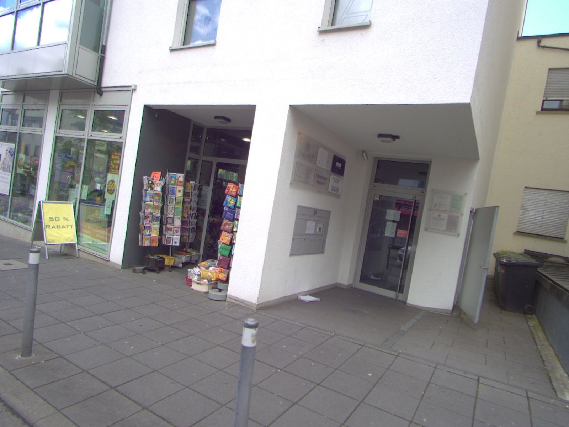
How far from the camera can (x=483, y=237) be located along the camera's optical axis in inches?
252

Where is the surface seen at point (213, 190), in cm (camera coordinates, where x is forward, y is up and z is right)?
(792, 50, -160)

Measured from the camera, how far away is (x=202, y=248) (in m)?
7.96

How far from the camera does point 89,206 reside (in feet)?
26.2

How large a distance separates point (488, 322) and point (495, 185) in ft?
26.1

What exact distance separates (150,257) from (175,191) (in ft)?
4.40

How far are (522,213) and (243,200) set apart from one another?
1096cm

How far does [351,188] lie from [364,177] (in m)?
0.35

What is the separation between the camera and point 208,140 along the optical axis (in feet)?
26.7

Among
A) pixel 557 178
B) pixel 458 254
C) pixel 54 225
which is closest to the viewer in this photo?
pixel 458 254

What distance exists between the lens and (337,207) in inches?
277

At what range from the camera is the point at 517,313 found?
711 centimetres

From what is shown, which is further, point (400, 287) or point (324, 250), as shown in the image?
point (400, 287)

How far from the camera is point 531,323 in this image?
6.35 m

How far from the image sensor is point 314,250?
6407 mm

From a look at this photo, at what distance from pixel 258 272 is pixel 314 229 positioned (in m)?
1.57

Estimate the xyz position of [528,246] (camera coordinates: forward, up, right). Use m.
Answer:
(11.93, -1.06, 8.27)

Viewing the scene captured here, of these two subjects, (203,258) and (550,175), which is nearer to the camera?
(203,258)

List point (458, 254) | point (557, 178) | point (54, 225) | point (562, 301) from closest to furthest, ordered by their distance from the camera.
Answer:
1. point (562, 301)
2. point (458, 254)
3. point (54, 225)
4. point (557, 178)

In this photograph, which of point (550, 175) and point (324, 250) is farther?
point (550, 175)

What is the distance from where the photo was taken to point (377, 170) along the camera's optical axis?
25.8 ft

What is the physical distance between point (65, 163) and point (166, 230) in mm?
17894

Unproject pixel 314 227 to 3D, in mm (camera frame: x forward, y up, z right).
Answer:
(6268, -238, 545)
